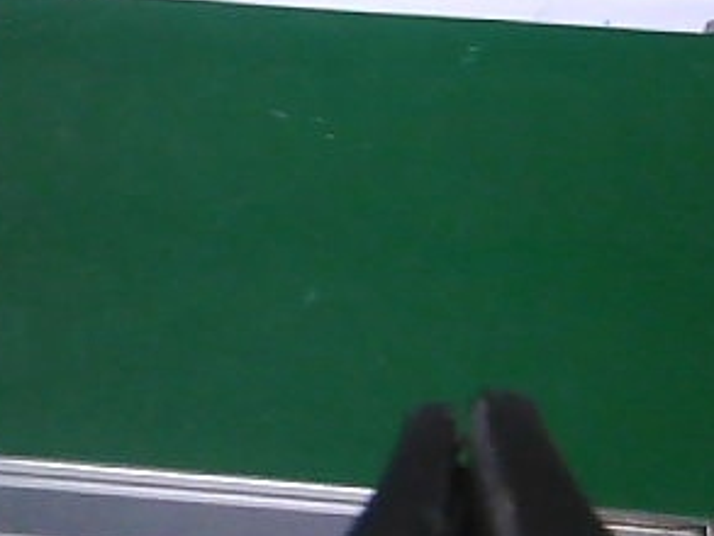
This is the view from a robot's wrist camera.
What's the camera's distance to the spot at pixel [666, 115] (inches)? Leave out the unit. 13.3
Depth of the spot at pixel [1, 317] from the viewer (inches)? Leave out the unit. 13.0
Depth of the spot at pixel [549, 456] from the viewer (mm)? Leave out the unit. 100
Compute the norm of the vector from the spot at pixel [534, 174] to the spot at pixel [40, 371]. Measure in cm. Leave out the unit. 14.1
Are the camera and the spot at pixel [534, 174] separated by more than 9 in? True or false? true
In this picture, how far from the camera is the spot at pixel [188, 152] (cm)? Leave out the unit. 34.7
